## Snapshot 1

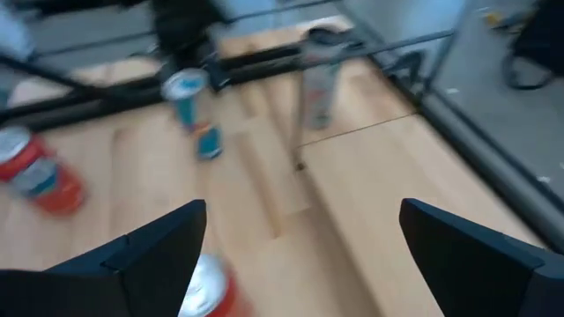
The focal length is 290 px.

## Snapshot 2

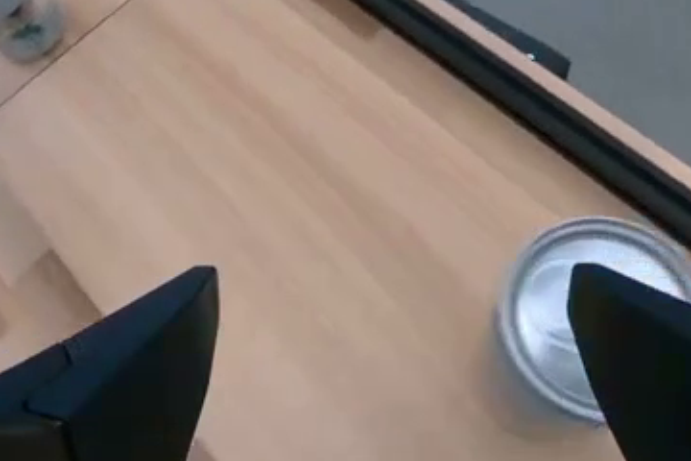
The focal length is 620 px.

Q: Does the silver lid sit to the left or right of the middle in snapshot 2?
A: right
